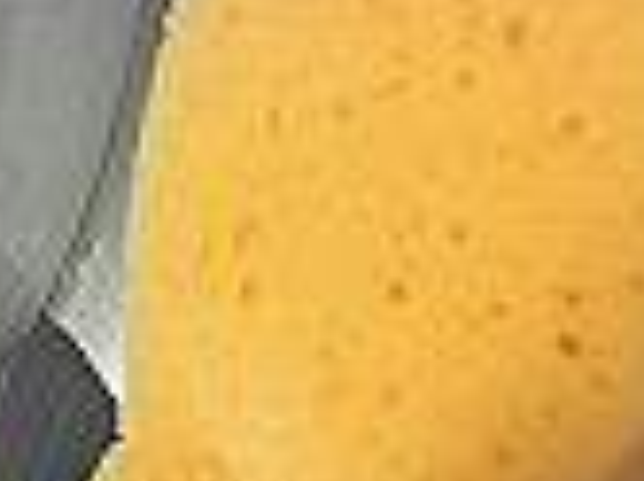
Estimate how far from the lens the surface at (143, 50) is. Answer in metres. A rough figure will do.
~0.31 metres.
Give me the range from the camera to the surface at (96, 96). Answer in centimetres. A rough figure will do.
~31 centimetres.
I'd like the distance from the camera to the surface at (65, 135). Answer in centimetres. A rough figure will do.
~31 centimetres.
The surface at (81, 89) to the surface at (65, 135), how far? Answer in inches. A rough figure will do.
~1 inch.
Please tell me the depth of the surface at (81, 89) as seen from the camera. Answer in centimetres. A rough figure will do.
~30 centimetres.
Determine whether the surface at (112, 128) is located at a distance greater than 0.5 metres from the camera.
No.
